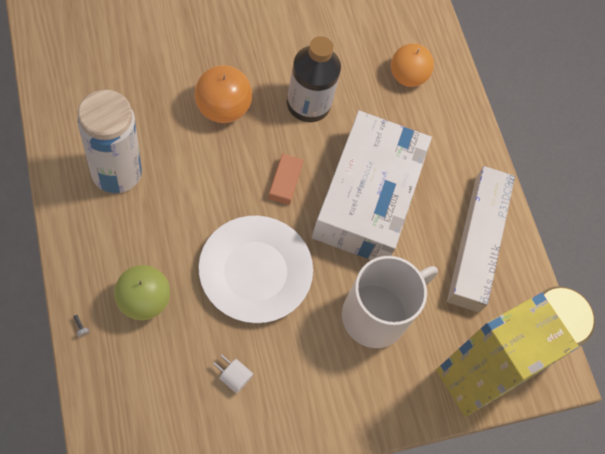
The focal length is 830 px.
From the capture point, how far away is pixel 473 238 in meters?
1.058

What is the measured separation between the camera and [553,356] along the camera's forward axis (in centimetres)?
83.0

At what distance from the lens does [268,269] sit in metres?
1.042

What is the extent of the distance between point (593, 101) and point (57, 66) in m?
1.694

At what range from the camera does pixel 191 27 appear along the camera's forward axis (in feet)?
3.868

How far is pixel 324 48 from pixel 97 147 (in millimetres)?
304

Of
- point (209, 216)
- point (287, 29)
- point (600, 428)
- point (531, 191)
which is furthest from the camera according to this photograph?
point (531, 191)

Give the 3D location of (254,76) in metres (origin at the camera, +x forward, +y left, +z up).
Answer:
(1.158, 0.067, 0.211)

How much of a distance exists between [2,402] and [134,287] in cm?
105.3

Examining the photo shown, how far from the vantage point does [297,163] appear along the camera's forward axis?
3.579 ft

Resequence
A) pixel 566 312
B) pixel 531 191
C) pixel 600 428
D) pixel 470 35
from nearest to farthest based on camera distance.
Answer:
pixel 566 312 → pixel 600 428 → pixel 531 191 → pixel 470 35

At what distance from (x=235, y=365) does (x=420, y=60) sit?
48.8 centimetres

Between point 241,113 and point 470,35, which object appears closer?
point 241,113

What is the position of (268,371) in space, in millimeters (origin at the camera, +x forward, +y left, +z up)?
(994, 41, -174)

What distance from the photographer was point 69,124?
1096 millimetres

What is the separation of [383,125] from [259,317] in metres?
0.301

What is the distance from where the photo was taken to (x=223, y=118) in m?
1.084

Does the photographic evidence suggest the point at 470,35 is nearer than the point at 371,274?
No

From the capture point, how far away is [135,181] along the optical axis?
1.059m

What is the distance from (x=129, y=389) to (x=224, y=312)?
143 millimetres

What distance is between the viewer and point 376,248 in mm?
1031

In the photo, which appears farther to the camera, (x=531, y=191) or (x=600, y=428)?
(x=531, y=191)

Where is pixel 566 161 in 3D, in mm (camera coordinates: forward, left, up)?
(2260, -724, 179)
